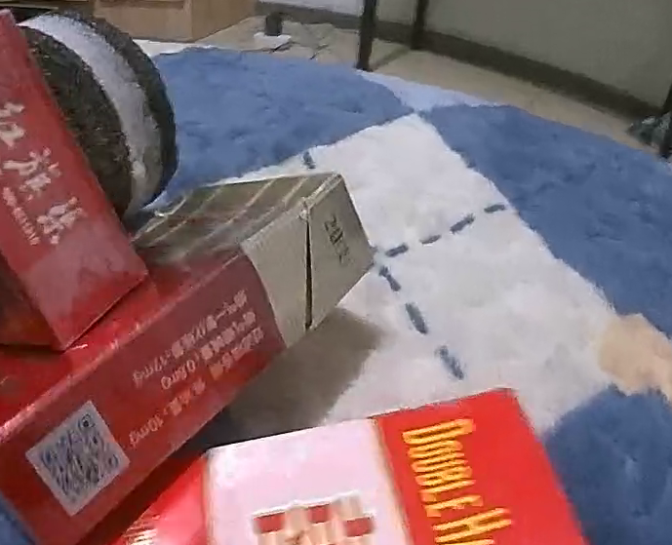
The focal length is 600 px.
the spot at pixel x=593, y=535 camera depth: 12.5 cm
the spot at pixel x=487, y=47 distance to camera: 184.9 cm
farthest of the spot at pixel x=525, y=137 and the spot at pixel x=584, y=52: The spot at pixel x=584, y=52
the spot at pixel x=352, y=294 or the spot at pixel x=649, y=188 in front: The spot at pixel x=352, y=294
d(the spot at pixel x=44, y=350, the spot at pixel x=593, y=535): 12.7 cm
the spot at pixel x=44, y=350 observed depth: 9.9 cm
